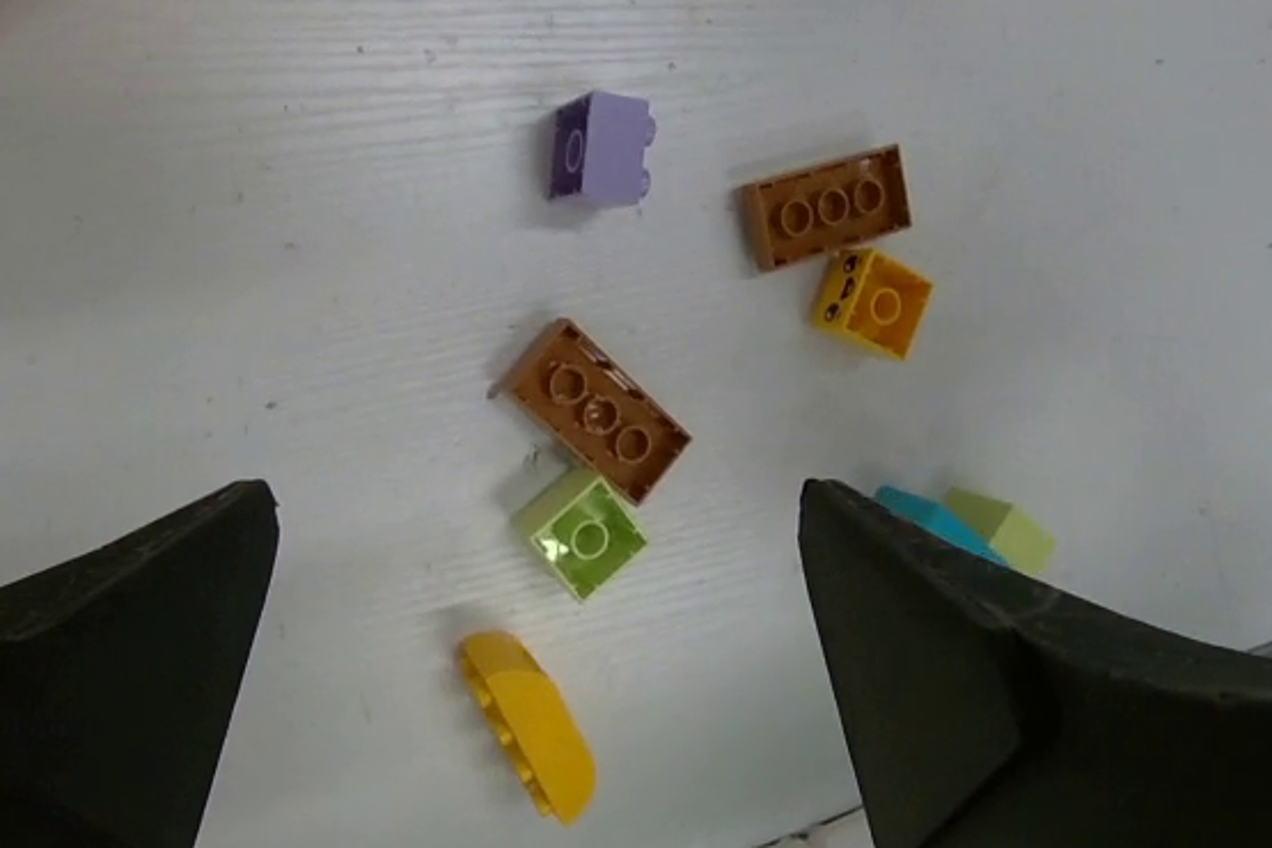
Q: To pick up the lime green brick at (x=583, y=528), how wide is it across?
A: About 32 millimetres, judging by the image.
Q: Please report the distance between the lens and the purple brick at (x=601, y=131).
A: Depth: 270 millimetres.
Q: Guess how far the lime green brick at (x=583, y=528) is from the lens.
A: It's 301 millimetres away.
